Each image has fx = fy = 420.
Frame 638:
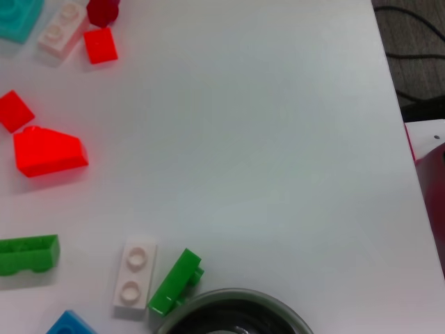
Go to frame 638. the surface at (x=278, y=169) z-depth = 23.5cm
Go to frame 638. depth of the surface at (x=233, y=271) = 21.7cm
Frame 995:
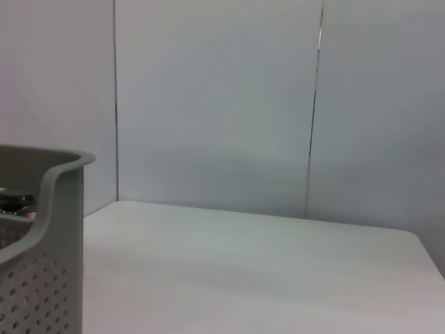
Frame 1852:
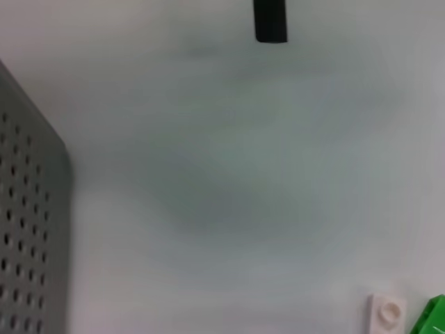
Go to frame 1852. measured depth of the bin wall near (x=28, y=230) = 18.8cm
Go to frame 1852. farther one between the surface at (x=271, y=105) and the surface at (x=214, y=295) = the surface at (x=271, y=105)
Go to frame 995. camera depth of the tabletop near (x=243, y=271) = 56.3cm
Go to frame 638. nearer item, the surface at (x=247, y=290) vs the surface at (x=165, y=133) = the surface at (x=247, y=290)
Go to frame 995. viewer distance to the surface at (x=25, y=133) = 59.8cm
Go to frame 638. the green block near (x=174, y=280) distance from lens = 20.3cm
